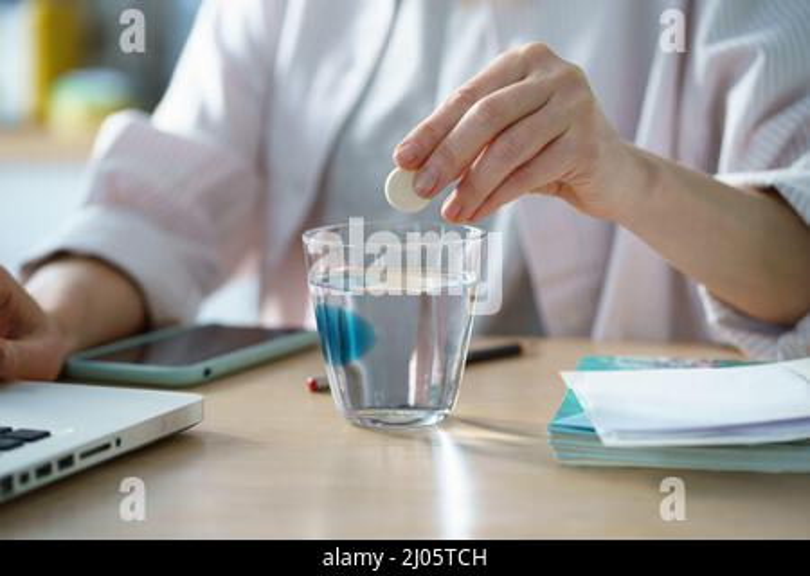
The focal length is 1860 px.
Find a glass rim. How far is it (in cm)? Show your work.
Location: (395, 225)
Edge pixels: (301, 234), (486, 233)
Size in the image = sqrt((486 - 301)**2 + (234 - 233)**2) = 185 px
True size ~ 8.7 cm
Depth = focal length * true size / size in the image = 1860 * 8.7 / 185 = 87.5 cm
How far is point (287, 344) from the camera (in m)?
1.046
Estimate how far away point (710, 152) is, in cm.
118.5
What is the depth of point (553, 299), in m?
1.195
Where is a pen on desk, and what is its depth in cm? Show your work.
Location: (470, 359)
Edge pixels: (306, 386), (521, 348)
Size in the image = sqrt((521 - 306)**2 + (386 - 348)**2) = 218 px
True size ~ 11.1 cm
Depth = focal length * true size / size in the image = 1860 * 11.1 / 218 = 94.7 cm
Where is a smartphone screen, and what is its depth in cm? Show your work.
Location: (195, 344)
Edge pixels: (89, 359), (299, 330)
Size in the image = sqrt((299 - 89)**2 + (359 - 330)**2) = 212 px
True size ~ 11.9 cm
Depth = focal length * true size / size in the image = 1860 * 11.9 / 212 = 104.4 cm
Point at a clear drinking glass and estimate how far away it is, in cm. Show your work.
Location: (395, 315)
Edge pixels: (393, 224), (396, 425)
Size in the image = sqrt((396 - 393)**2 + (425 - 224)**2) = 201 px
True size ~ 9.3 cm
Depth = focal length * true size / size in the image = 1860 * 9.3 / 201 = 86.1 cm
